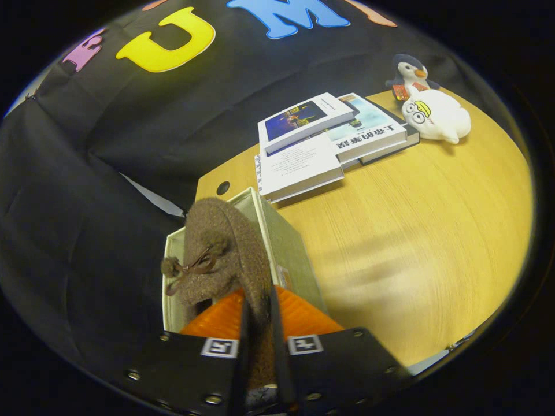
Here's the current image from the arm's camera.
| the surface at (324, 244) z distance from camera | 339mm |
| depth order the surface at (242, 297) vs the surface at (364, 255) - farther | the surface at (364, 255) |
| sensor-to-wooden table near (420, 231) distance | 258mm |
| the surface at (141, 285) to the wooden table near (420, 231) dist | 962mm |
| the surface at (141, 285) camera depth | 600mm |
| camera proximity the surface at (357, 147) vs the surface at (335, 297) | the surface at (335, 297) |
